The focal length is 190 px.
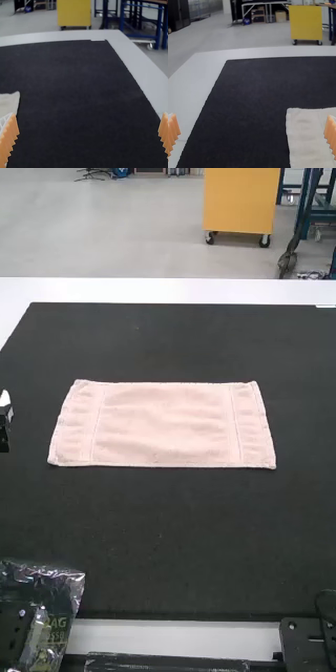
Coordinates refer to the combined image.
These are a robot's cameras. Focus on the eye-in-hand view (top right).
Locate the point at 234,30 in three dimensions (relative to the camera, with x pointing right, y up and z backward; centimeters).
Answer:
(-56.1, 170.4, -591.2)

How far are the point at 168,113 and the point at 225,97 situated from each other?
18.4 cm

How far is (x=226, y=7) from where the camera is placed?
866.9cm

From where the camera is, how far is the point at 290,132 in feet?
1.34

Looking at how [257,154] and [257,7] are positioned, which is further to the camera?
[257,7]

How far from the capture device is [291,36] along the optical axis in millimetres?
3882

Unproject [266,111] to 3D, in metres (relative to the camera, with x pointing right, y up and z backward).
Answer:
(0.036, -0.070, -0.492)

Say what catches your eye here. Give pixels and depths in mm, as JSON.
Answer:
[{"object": "towel", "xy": [307, 140], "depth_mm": 378}]

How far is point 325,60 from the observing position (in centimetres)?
78.9

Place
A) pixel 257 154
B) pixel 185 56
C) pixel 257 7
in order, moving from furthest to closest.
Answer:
pixel 257 7
pixel 185 56
pixel 257 154

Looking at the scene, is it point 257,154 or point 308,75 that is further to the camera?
point 308,75

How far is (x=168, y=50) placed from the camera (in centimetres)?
447.3

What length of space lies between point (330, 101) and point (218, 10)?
9.19 metres

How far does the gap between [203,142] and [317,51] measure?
2.395 feet

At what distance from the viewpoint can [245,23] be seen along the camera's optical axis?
268.26 inches

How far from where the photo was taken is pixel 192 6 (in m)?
7.44

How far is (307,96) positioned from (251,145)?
0.24 metres

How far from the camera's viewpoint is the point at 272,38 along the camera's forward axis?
14.756 ft
